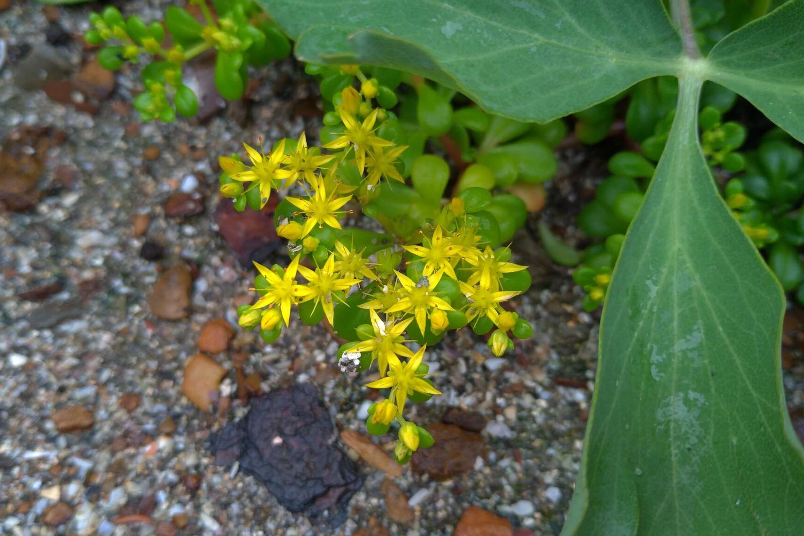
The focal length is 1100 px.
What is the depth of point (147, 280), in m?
0.27
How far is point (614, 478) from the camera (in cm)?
21.9
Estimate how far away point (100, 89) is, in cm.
28.8
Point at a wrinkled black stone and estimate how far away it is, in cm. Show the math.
Location: (293, 452)
Edge pixels: (245, 416), (347, 500)
Size in pixels = sqrt((347 - 245)**2 + (500 - 416)**2) = 132 px
Real size ~ 3.0 cm
Distance from the camera = focal length * real size / size in pixels = 1100 * 3.0 / 132 = 25.0 cm
